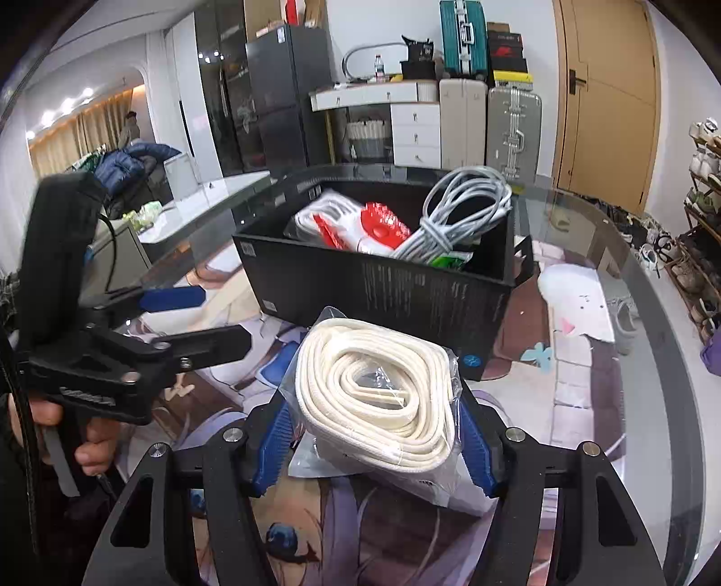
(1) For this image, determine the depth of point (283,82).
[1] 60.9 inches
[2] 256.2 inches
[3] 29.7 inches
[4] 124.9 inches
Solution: [1]
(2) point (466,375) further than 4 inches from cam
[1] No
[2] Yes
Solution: [2]
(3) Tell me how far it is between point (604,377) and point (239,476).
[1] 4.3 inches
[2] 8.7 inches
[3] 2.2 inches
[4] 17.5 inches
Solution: [2]
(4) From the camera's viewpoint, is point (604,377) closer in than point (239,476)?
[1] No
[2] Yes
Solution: [1]
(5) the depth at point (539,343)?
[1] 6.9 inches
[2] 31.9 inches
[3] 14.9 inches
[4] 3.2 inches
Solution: [1]
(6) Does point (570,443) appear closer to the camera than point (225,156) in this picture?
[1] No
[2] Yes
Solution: [2]
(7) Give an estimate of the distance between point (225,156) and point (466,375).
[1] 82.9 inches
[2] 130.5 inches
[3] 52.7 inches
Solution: [2]
